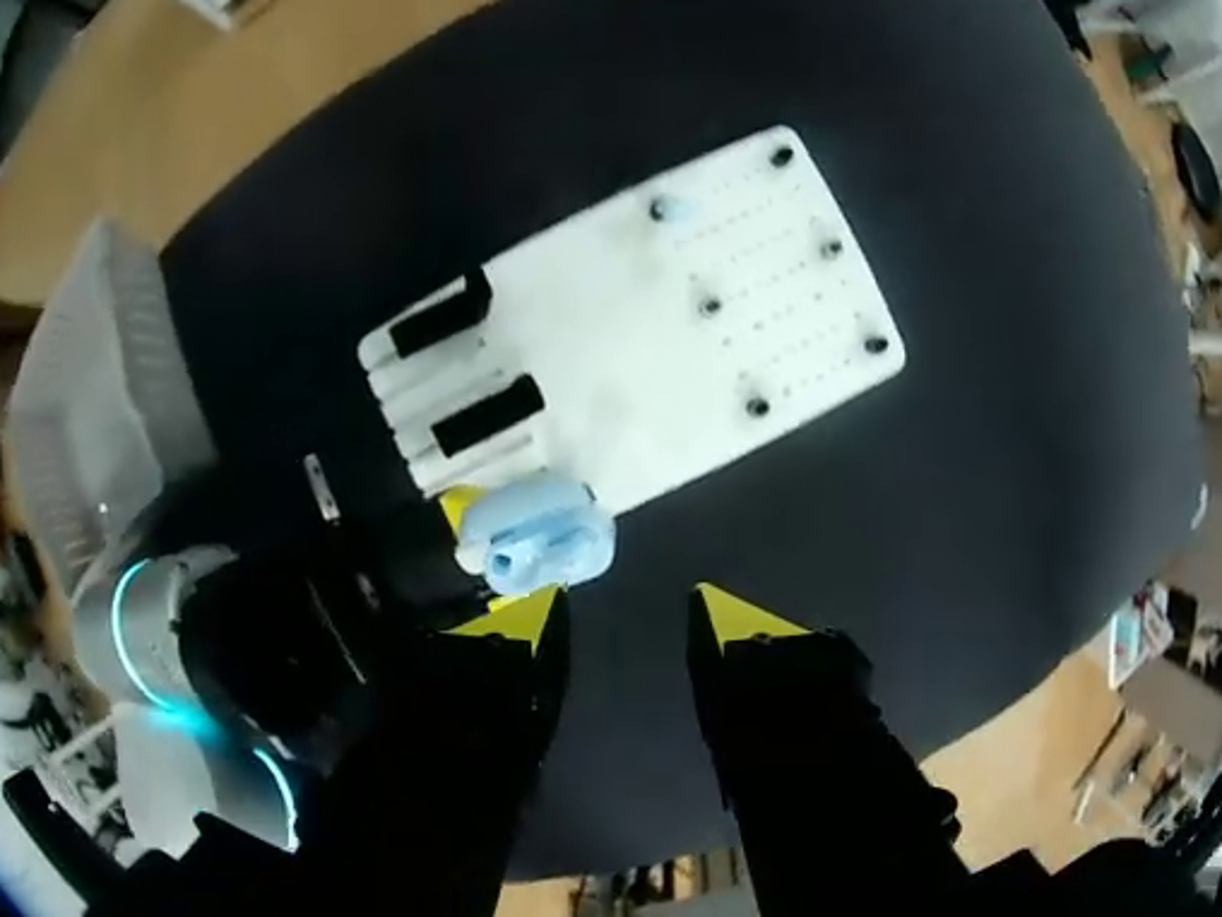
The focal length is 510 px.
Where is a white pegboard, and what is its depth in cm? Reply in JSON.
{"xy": [684, 328], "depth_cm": 27.7}
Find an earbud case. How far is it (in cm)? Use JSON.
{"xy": [540, 533], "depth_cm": 17.3}
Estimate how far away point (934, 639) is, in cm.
30.1
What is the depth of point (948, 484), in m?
0.29
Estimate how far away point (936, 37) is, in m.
0.27
